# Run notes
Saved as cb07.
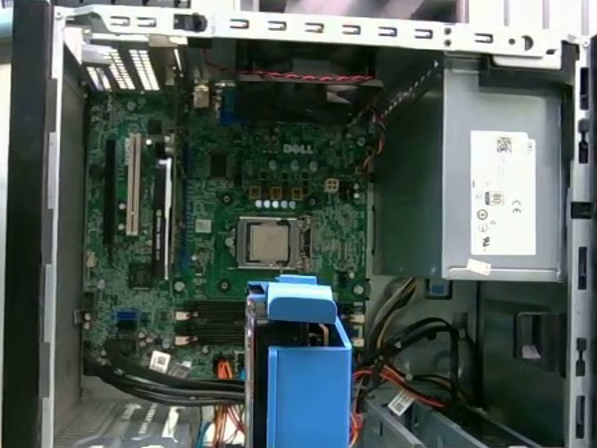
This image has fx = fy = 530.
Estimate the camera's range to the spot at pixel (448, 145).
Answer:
0.341 metres
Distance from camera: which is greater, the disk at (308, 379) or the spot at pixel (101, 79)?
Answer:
the spot at pixel (101, 79)
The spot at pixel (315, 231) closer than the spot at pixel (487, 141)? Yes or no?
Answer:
no
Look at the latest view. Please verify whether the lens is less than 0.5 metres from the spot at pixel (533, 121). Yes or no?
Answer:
yes
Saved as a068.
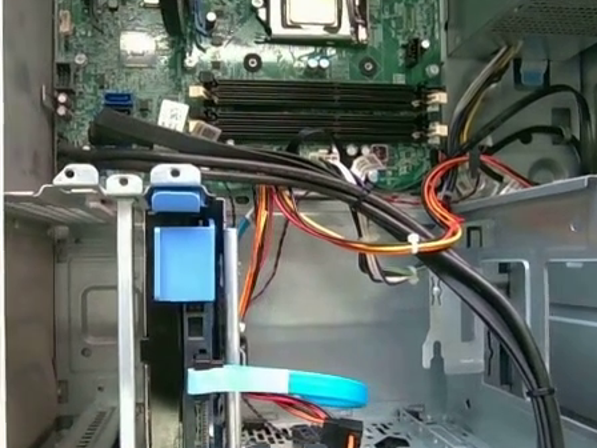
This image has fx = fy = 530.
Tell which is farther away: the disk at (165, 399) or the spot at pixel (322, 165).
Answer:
the spot at pixel (322, 165)
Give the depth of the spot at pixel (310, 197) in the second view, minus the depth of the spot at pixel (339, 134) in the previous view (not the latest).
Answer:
-0.129 metres
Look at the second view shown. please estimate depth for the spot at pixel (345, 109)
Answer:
0.342 metres
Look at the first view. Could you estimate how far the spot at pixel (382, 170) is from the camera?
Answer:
0.468 metres
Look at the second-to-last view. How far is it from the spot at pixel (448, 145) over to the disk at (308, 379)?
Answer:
0.253 metres
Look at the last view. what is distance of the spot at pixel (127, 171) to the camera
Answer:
0.261 metres
